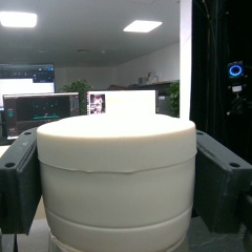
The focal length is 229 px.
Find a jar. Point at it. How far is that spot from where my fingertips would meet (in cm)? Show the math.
Where the fingertips would meet: at (112, 141), depth ≈ 11.4 cm
Jar: at (115, 173), depth ≈ 6.4 cm
Ahead = object depth − fingertip depth = 6.4 − 11.4 = -5.0 cm
Right of the fingertips ≈ -0.4 cm
Down from the fingertips ≈ 0.6 cm
Distance = √(ahead² + right² + down²) = √((-5.0)² + (-0.4)² + 0.6²) = 5.1 cm
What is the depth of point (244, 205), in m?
0.07
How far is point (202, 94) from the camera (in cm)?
111.3
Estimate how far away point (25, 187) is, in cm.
7.6
